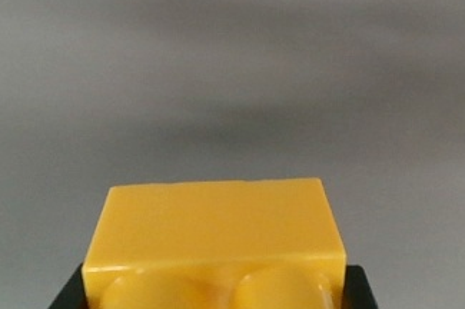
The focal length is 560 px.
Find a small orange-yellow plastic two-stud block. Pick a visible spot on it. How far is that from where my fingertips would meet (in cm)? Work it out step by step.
Where the fingertips would meet: at (221, 288), depth ≈ 16.4 cm
Small orange-yellow plastic two-stud block: at (202, 269), depth ≈ 13.0 cm
Ahead = object depth − fingertip depth = 13.0 − 16.4 = -3.4 cm
Right of the fingertips ≈ -0.2 cm
Down from the fingertips ≈ -1.7 cm
Total distance = √(ahead² + right² + down²) = √((-3.4)² + (-0.2)² + (-1.7)²) = 3.8 cm
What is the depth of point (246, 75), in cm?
38.5
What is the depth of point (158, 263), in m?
0.129
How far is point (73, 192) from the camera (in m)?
0.399
